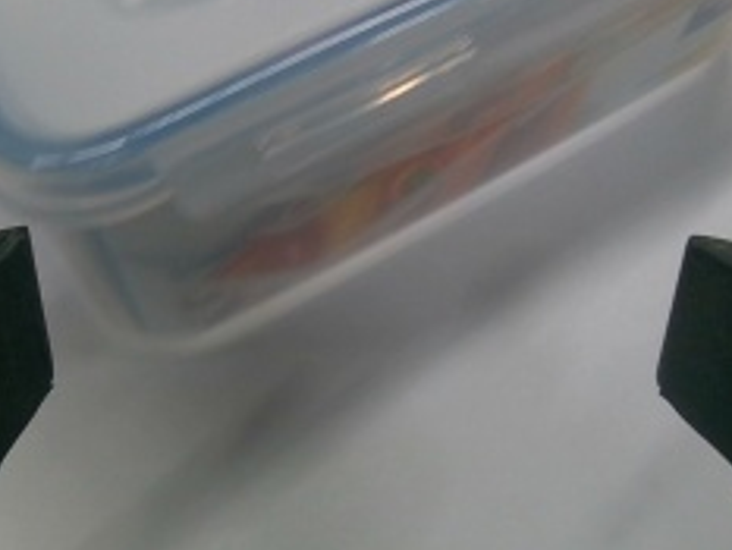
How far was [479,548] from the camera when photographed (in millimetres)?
126

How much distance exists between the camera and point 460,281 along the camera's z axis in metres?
0.15

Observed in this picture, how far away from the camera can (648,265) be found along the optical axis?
0.520 feet

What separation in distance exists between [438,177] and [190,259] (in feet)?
0.19

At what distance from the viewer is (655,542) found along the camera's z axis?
128 millimetres

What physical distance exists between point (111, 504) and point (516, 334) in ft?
0.29

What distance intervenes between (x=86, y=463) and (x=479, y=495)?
3.00 inches

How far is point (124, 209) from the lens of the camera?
0.09 metres

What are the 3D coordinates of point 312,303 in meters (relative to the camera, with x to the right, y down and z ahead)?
(-0.012, 0.006, 0.150)

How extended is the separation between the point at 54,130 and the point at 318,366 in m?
0.07

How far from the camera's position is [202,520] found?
12.5cm

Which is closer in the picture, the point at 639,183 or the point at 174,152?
the point at 174,152

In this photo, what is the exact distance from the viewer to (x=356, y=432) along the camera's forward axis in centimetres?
13.6

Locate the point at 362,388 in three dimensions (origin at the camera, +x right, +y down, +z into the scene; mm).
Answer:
(-1, 23, 140)

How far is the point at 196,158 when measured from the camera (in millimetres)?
91

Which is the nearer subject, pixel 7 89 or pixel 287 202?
pixel 7 89

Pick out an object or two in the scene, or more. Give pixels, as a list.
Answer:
- clear container (334, 102)

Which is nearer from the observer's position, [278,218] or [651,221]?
[278,218]
